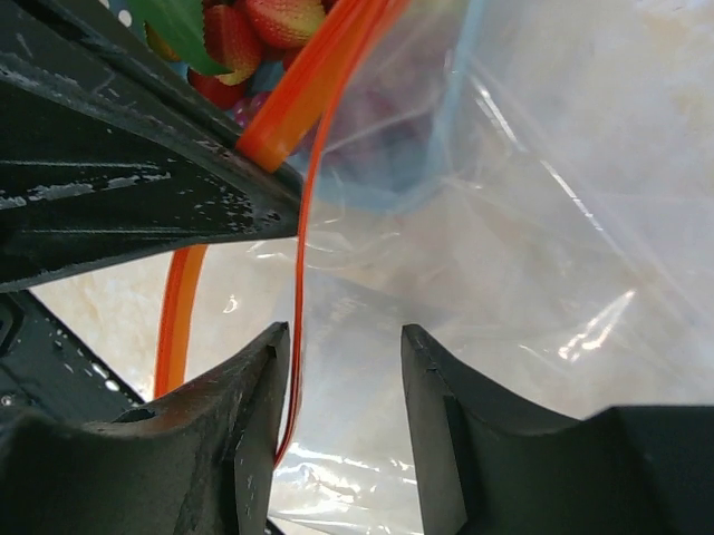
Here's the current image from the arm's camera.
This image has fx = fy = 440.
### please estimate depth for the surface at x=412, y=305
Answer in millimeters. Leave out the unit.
272

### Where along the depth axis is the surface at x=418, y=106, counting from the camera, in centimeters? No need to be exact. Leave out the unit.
26

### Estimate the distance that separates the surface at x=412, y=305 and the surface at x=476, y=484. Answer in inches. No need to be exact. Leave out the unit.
8

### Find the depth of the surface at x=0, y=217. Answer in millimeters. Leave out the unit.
91

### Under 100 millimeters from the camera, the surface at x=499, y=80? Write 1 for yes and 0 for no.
0

